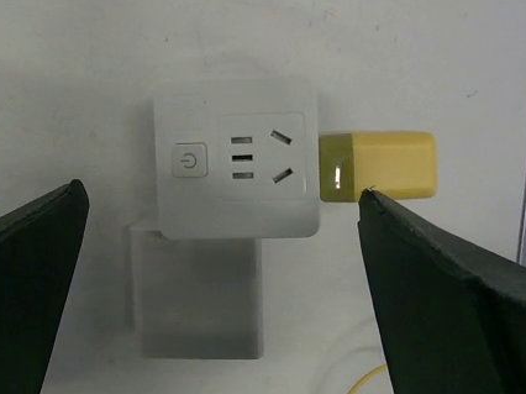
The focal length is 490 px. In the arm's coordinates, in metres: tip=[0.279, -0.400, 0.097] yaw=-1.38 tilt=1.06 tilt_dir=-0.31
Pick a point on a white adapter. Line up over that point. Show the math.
White adapter: pixel (237, 140)
Going straight down, the gripper lands at: (165, 188)
Offset right in the picture ~ 0.019 m
Offset up in the picture ~ 0.018 m
Picture right, in the arm's axes = (cos(yaw), sin(yaw)) = (cos(-1.38), sin(-1.38)) = (0.190, -0.982)
Picture up, in the arm's axes = (-sin(yaw), cos(yaw)) = (0.982, 0.190)
Move = offset right * picture right + offset up * picture up = 0.019 * (0.190, -0.982) + 0.018 * (0.982, 0.190) = (0.021, -0.015) m
New position = tip + move = (0.279, -0.400) + (0.021, -0.015) = (0.300, -0.415) m
Length of the move = sqrt(0.021**2 + (-0.015)**2) = 0.026 m
Lined up before the move (within 0.02 m)? 0.026 >= 0.02, so no
